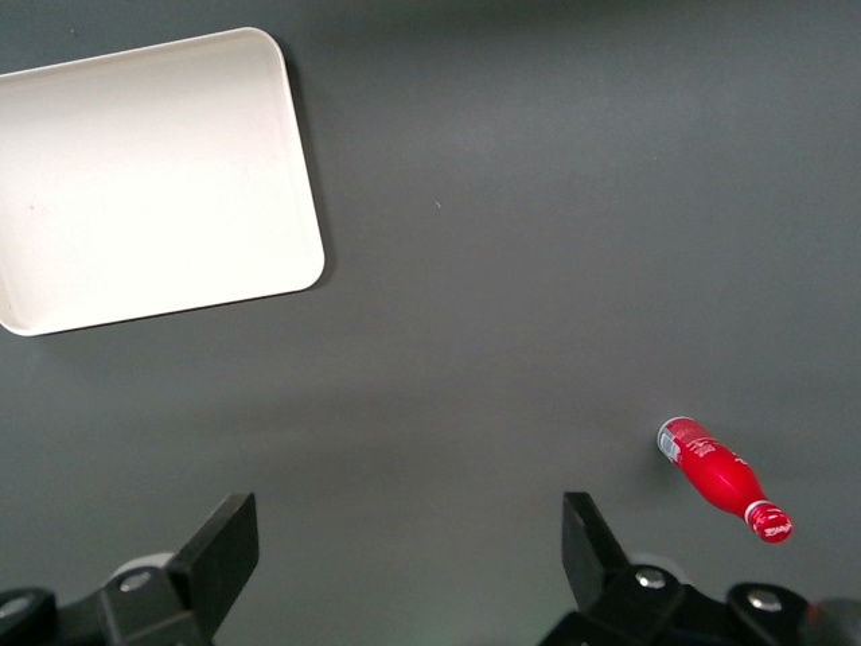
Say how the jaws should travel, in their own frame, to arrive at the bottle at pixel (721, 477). 0.270 metres to the right, 0.128 metres down, 0.306 metres forward.
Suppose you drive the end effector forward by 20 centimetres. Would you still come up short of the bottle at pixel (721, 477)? Yes.
